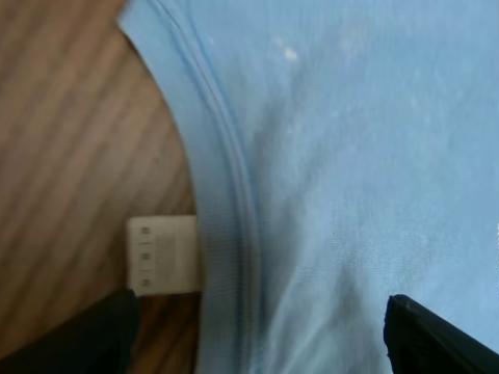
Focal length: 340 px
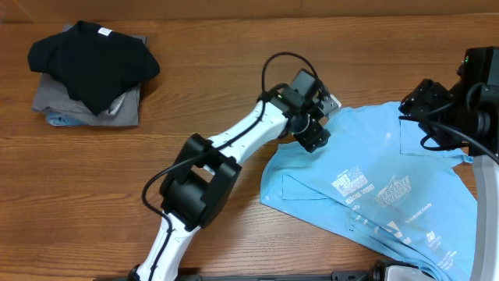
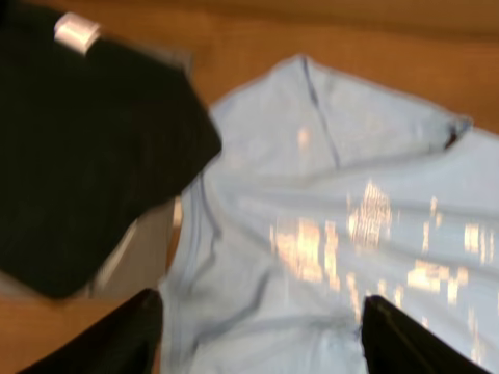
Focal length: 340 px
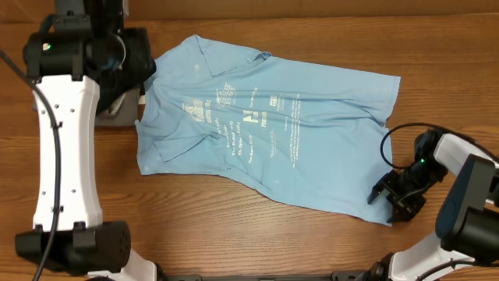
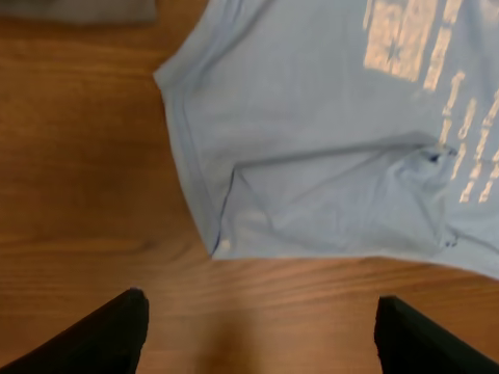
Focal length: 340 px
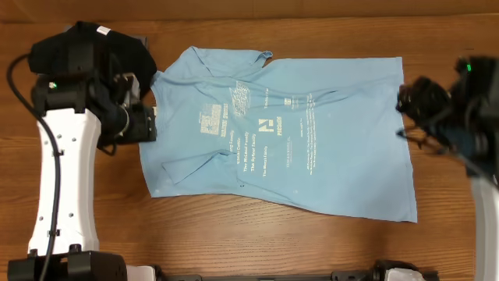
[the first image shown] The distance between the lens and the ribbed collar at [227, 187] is 13cm.
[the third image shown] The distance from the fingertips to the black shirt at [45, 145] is 24cm.
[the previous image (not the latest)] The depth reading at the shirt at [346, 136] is 30cm.
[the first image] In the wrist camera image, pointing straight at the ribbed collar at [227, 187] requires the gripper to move up.
